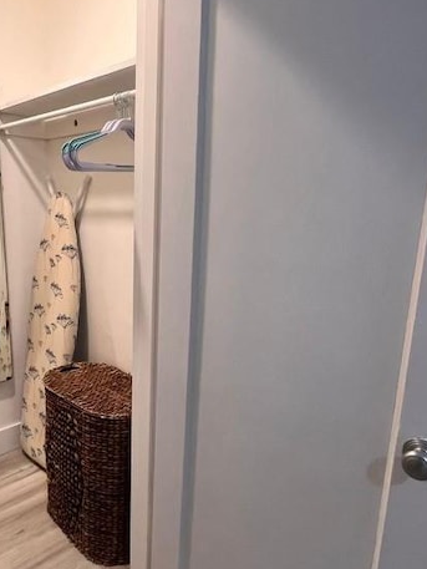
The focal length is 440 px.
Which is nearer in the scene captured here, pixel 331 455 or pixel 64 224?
pixel 331 455

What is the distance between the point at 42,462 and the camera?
221 centimetres

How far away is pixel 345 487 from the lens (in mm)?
994

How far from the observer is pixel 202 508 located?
1.26 m

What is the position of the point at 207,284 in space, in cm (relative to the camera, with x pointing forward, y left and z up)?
(114, 2, 0)

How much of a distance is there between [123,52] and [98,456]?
5.35 feet

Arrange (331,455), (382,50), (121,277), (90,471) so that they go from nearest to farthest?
(382,50)
(331,455)
(90,471)
(121,277)

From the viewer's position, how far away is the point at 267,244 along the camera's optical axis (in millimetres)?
1026

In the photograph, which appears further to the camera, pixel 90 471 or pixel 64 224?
pixel 64 224

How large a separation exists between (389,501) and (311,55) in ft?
3.03

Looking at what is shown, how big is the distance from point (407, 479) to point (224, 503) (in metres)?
0.51

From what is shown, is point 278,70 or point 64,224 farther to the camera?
point 64,224

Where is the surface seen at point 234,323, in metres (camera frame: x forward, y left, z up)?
(1.11, -0.05, -0.10)

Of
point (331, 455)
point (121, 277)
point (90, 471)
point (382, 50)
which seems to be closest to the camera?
point (382, 50)

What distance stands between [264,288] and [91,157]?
129 cm

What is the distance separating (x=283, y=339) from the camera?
103cm

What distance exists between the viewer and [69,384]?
183 cm

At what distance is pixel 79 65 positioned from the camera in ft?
6.54

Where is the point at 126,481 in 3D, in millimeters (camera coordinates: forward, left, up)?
(1636, 340, -752)

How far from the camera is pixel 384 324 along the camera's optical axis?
35.5 inches

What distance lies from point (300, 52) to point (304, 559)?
3.80ft

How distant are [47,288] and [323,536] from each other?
1638mm

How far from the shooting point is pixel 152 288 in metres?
1.28
